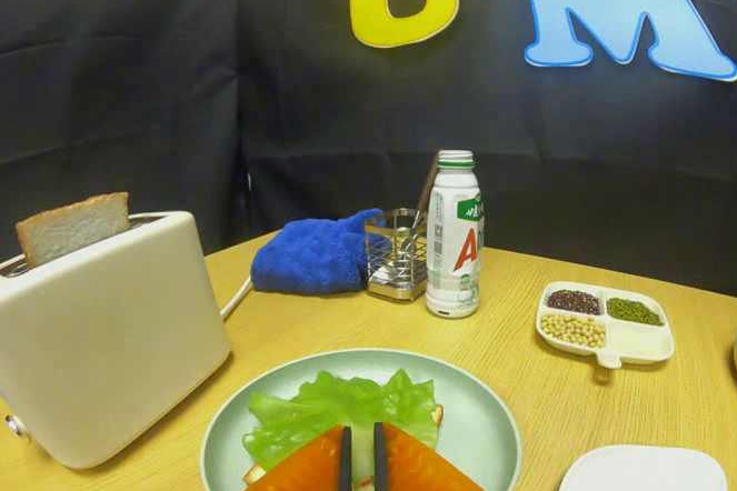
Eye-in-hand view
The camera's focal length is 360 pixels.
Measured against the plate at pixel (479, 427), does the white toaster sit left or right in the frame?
left

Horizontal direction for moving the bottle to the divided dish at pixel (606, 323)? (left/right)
right

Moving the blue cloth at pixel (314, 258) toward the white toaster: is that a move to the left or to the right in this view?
left

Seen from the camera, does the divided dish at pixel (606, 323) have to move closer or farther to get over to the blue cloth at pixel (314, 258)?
farther

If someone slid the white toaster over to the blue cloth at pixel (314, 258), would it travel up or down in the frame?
up

